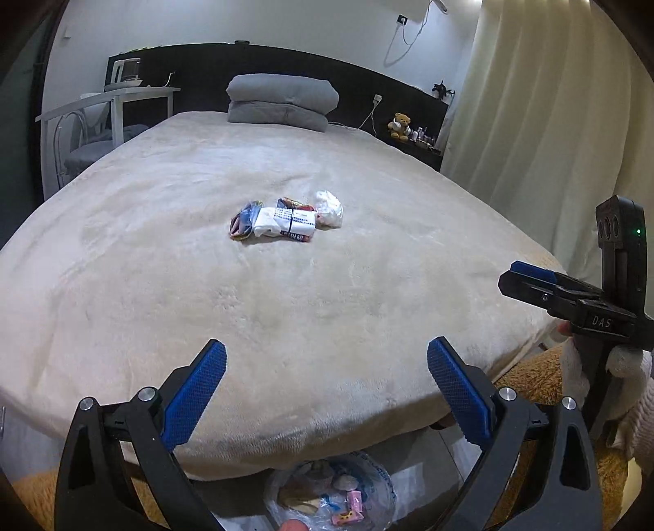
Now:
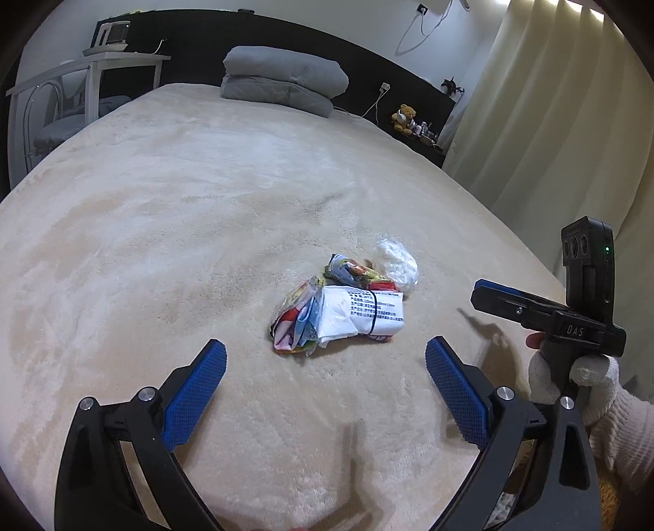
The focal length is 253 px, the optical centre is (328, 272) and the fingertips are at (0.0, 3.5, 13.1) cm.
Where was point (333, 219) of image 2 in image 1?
[293, 189]
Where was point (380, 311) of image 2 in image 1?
[296, 217]
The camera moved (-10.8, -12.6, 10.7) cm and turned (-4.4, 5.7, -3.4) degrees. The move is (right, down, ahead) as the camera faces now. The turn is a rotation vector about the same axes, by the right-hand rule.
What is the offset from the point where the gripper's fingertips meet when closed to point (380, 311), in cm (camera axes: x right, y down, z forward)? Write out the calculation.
Same point in image 1: (296, 217)
Lens distortion: small
Corrected for the turn = (296, 217) rotated by (4.4, -5.7, 3.4) degrees = (273, 192)
Disparity in y = 192 - 311 = -119 px
Pixels from centre = 192 - 272 = -80 px
Depth = (focal length * move down - pixels from centre * move ahead) / disparity = (253 * (-12.6) - (-80) * 10.7) / (-119) = (-3187.8 - (-856)) / (-119) = -2331.8 / (-119) = 19.6 cm
Right of the camera = (x - centre x) * depth / focal length = (380 - 328) * 19.6 / 253 = 4.0 cm
Down from the camera = (y - centre y) * depth / focal length = (311 - 272) * 19.6 / 253 = 3.0 cm
Offset = (right, down, depth) - fingertips = (4.0, 3.0, 19.6) - (0.0, 3.5, 13.1) = (4.0, -0.5, 6.5) cm
If I closed now, would that point be between the fingertips? no
